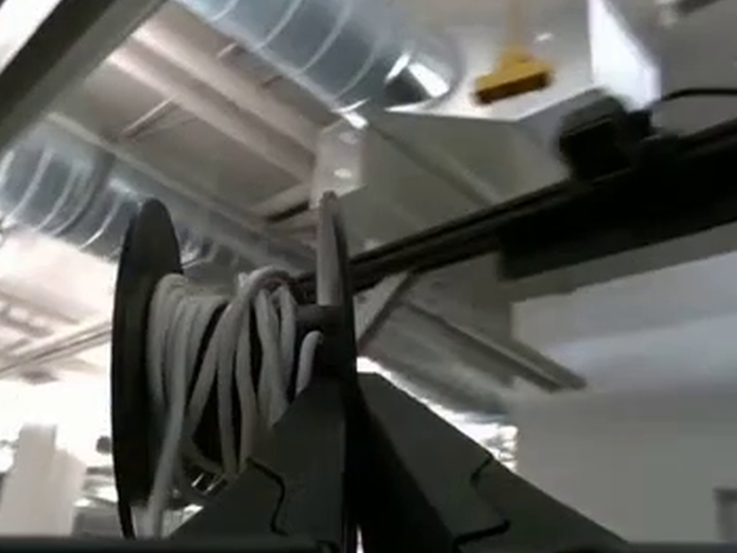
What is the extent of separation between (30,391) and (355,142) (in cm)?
418.0

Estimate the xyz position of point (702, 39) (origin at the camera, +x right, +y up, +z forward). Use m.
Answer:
(1.022, 0.737, 2.274)

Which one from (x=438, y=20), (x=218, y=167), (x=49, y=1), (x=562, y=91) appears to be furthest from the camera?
(x=218, y=167)

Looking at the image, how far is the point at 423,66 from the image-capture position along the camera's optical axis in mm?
1764

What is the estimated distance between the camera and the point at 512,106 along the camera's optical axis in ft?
5.823

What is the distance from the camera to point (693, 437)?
11.066 feet

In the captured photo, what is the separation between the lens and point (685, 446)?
3.389 metres

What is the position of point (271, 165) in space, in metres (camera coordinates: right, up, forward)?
(-0.428, 0.480, 2.947)

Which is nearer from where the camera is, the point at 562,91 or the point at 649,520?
the point at 562,91

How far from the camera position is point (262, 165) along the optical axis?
2.951 m

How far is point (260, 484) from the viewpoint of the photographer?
67 millimetres

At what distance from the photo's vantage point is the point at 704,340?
3.490 m

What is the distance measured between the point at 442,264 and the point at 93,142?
90.80 inches

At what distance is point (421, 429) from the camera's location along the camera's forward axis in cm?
8.2

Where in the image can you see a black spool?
(134, 347)

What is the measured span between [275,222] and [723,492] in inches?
92.22

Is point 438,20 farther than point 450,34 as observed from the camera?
Yes

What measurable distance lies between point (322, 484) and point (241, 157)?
2.952 meters
